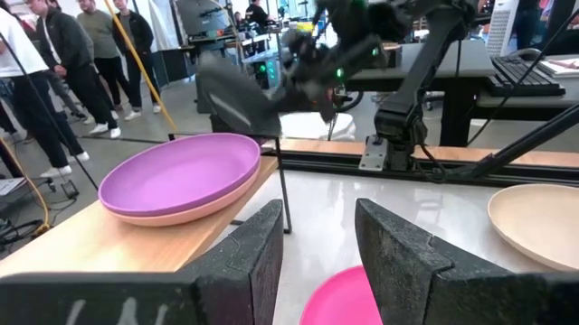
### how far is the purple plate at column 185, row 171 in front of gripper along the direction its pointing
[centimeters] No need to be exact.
Around 28 centimeters

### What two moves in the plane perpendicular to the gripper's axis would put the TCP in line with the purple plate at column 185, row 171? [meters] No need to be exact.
Left by 0.16 meters, down by 0.09 meters

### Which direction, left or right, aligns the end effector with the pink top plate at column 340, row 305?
Right

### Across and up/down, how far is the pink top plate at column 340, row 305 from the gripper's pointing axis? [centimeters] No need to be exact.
Right by 5 centimeters, down by 23 centimeters

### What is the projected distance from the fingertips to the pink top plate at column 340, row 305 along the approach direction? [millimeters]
Around 180 millimeters

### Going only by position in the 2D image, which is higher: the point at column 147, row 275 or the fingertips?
The fingertips

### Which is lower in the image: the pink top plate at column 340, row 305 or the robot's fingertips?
The pink top plate at column 340, row 305

